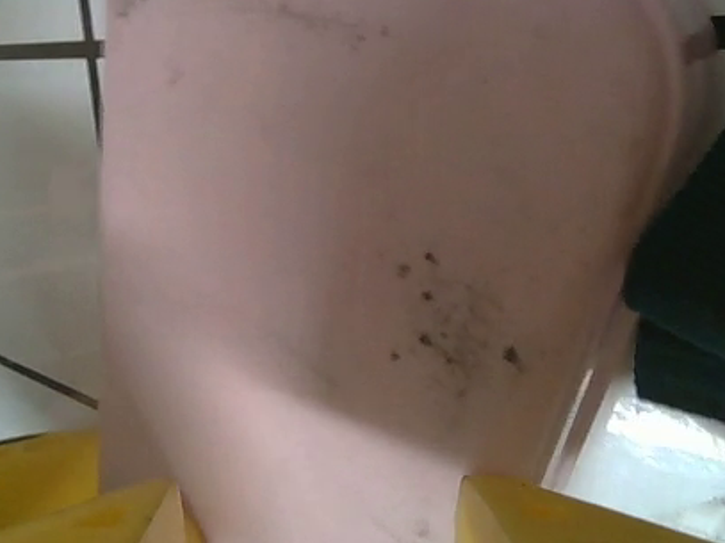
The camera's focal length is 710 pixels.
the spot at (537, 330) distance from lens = 8.6 cm.
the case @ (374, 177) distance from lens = 9.1 cm.
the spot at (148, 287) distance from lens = 12.0 cm.
